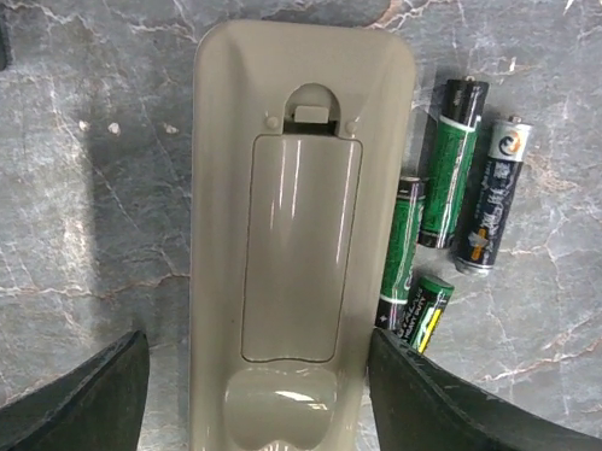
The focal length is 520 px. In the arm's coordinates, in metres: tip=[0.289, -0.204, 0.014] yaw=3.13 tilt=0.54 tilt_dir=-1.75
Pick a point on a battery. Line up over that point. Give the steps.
Battery: pixel (504, 162)
Going straight down, the gripper lands at: (256, 343)
Gap right in the image ≈ 0.063 m
Gap up in the image ≈ 0.051 m
Image right, in the arm's axes = (cos(yaw), sin(yaw)) = (cos(3.13), sin(3.13)) = (-1.000, 0.012)
Image up, in the arm's axes = (-sin(yaw), cos(yaw)) = (-0.012, -1.000)
Move = gap right * image right + gap up * image up = 0.063 * (-1.000, 0.012) + 0.051 * (-0.012, -1.000) = (-0.064, -0.050) m
Goal = tip + move = (0.289, -0.204) + (-0.064, -0.050) = (0.225, -0.254) m
Length of the move = sqrt((-0.064)^2 + (-0.050)^2) = 0.081 m
Lined up to begin with (within 0.02 m)? 0.081 >= 0.02, so no
